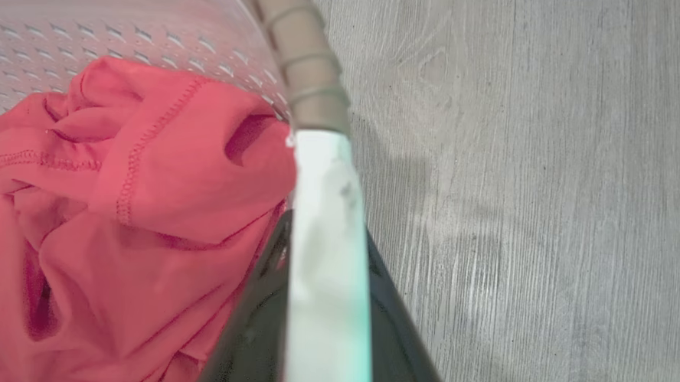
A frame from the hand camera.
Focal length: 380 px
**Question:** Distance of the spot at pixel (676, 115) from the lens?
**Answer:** 351 mm

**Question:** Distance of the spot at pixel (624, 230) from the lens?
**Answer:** 349 mm

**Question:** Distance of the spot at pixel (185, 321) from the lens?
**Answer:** 157 mm

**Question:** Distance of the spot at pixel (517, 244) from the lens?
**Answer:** 353 mm

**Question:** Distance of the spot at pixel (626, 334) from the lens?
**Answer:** 346 mm

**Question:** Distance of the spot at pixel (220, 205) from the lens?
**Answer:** 130 mm

